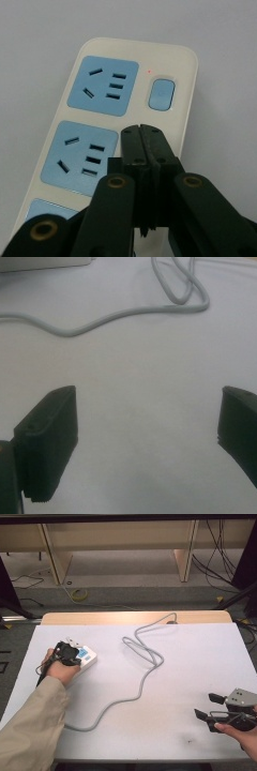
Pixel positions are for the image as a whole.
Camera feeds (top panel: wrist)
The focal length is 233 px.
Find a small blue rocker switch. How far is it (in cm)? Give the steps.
Position in the image: (161, 95)
Edge pixels: (151, 92), (172, 97)
Apparent span = √((172 − 151)² + (97 − 92)²) = 22 px
Real span ≈ 1.1 cm
Depth = focal length × real span ÷ apparent span = 233 × 1.1 ÷ 22 = 11.7 cm
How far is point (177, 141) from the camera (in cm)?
11.1
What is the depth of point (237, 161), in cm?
13.1
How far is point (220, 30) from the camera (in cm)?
16.2
